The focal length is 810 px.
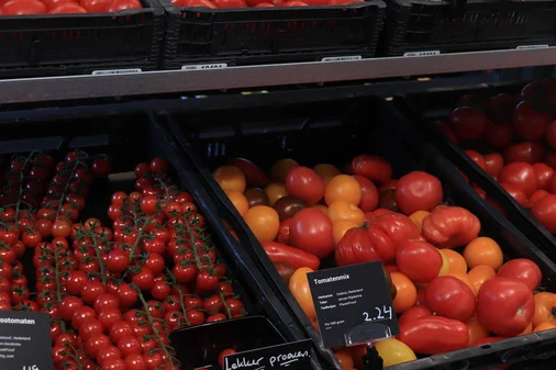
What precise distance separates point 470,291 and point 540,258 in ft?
0.95

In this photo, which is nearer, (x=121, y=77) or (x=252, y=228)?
(x=121, y=77)

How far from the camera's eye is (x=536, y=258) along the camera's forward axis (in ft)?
7.46

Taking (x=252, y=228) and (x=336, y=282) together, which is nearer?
(x=336, y=282)

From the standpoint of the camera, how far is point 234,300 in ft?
6.95

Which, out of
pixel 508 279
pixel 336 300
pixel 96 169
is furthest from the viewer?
pixel 96 169

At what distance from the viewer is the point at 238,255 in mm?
2134

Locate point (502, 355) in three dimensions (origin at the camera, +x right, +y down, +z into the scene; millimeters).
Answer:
(537, 407, 1938)

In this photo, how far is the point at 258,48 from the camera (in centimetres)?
203

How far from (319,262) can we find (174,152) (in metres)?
0.58

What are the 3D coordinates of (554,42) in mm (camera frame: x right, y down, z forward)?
(816, -422, 2378)

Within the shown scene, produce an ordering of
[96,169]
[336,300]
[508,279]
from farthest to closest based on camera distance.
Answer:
[96,169]
[508,279]
[336,300]

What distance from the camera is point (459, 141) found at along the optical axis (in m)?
2.94

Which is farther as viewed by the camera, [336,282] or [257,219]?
[257,219]

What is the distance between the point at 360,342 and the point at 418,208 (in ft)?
2.69

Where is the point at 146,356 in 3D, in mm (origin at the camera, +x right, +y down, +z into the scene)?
(-302, 394, 1874)

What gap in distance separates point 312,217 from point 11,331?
3.25ft

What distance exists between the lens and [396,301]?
2115 mm

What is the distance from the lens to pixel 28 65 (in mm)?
1791

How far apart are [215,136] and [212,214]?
0.53 metres

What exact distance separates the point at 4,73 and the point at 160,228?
26.7 inches

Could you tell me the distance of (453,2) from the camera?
2.15 m

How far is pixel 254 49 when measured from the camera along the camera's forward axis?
2.02 metres
